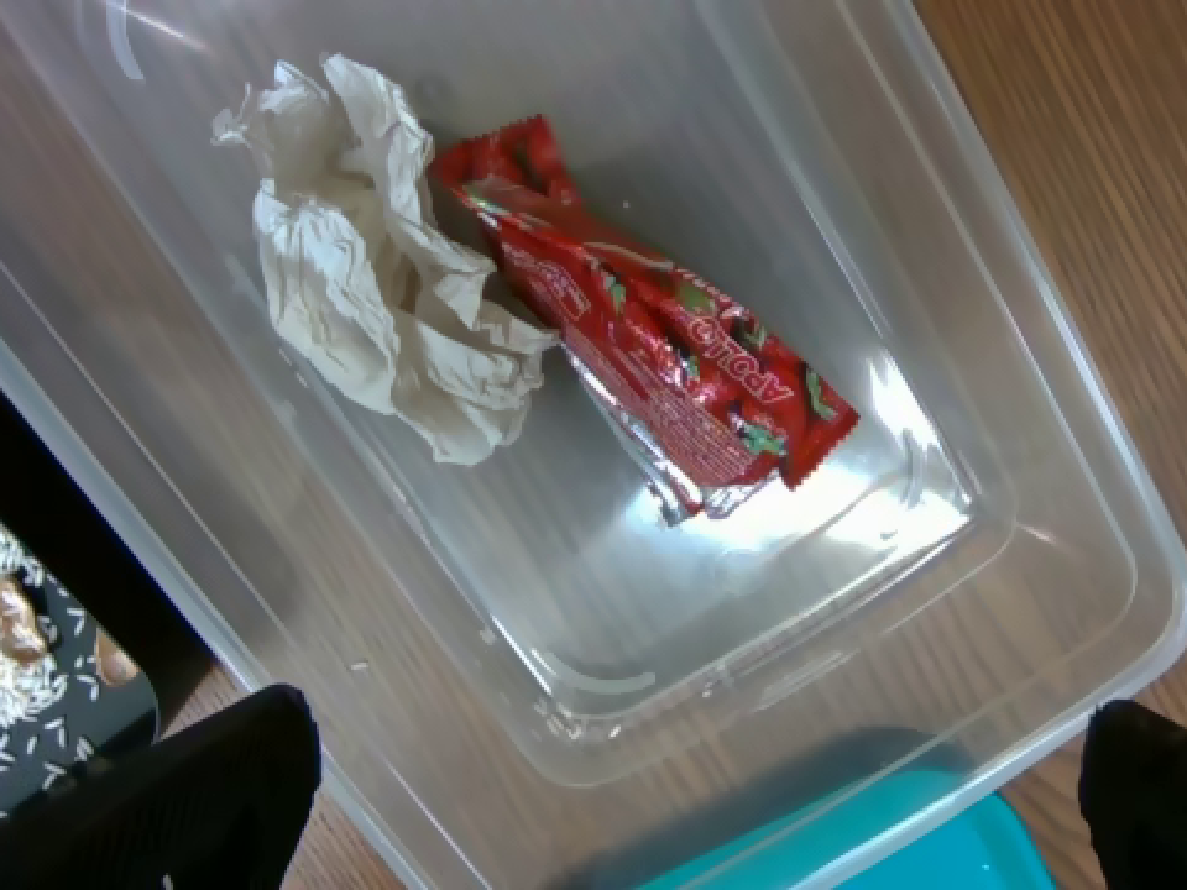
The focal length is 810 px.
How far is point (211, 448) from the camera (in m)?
0.26
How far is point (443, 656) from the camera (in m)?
0.28
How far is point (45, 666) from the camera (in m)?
0.27
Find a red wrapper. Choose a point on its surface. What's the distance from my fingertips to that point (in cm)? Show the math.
Where the fingertips would meet: pixel (695, 731), depth ~ 9.5 cm
Red wrapper: pixel (730, 419), depth ~ 22.5 cm
Forward = object depth - fingertip depth = 22.5 - 9.5 = 13.0 cm
Right of the fingertips ~ 0.8 cm
Down from the fingertips ~ -4.2 cm
Straight-line distance = sqrt(forward**2 + right**2 + down**2) = sqrt(13.0**2 + 0.8**2 + (-4.2)**2) = 13.7 cm
